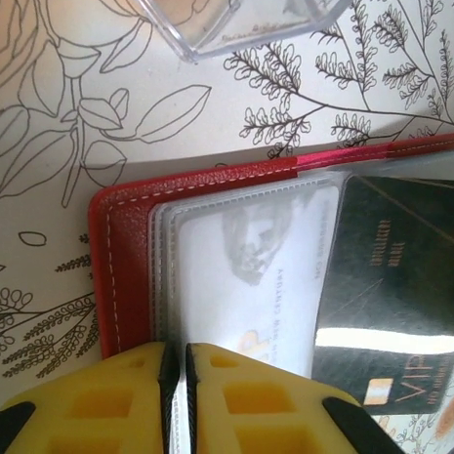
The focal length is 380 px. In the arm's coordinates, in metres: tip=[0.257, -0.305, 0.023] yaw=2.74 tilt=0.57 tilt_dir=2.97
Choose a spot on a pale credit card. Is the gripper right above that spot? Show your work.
Pale credit card: pixel (246, 278)
Going straight down, the gripper lands at: (160, 341)
Error right in the picture: about 0.020 m
Error up in the picture: about 0.017 m
Picture right, in the arm's axes = (cos(yaw), sin(yaw)) = (cos(2.74), sin(2.74)) = (-0.920, 0.391)
Picture up, in the arm's axes = (-sin(yaw), cos(yaw)) = (-0.391, -0.920)
Move = error right * picture right + error up * picture up = 0.020 * (-0.920, 0.391) + 0.017 * (-0.391, -0.920) = (-0.025, -0.008) m
New position = tip + move = (0.257, -0.305) + (-0.025, -0.008) = (0.232, -0.313) m
Length of the move = sqrt((-0.025)^2 + (-0.008)^2) = 0.026 m
Lined up (within 0.02 m)? 0.026 >= 0.02, so no
